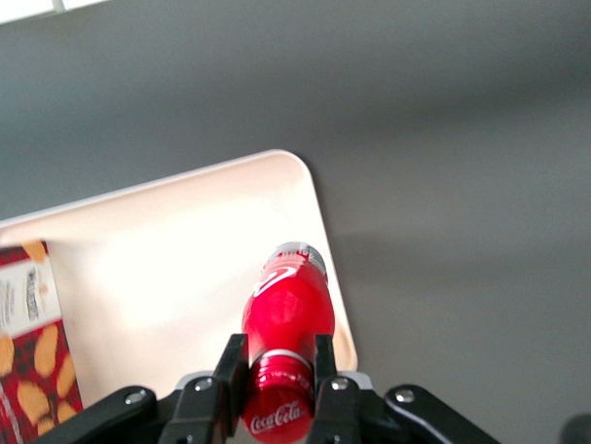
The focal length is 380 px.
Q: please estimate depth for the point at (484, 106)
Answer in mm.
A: 379
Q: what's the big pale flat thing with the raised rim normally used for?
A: It's a tray, used for holding or carrying items.
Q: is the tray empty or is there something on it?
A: It isn't empty, there's a red patterned package on its left side.
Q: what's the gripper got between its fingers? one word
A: Bottle
